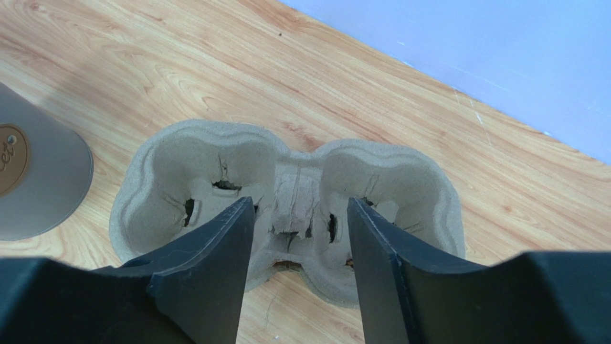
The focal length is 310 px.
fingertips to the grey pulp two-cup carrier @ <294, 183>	5.0 centimeters
